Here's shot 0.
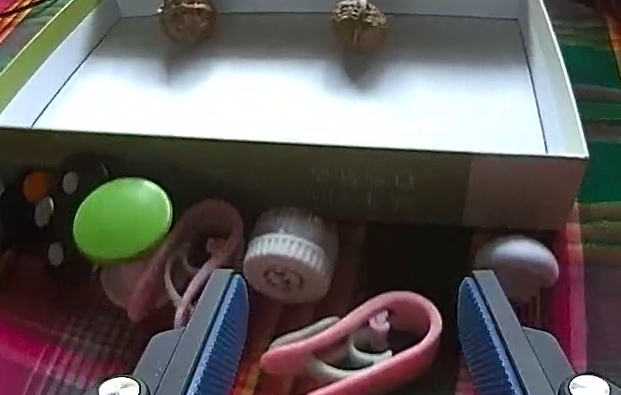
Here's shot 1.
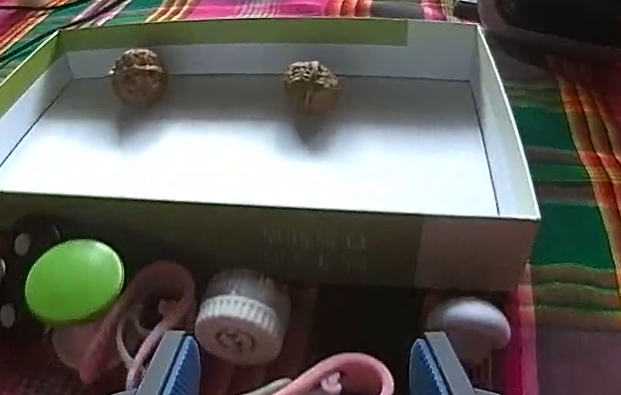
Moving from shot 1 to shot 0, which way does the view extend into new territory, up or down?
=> Down.
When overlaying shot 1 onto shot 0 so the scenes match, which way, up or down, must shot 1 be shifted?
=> Up.
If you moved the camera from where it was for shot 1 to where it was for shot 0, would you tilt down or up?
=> Down.
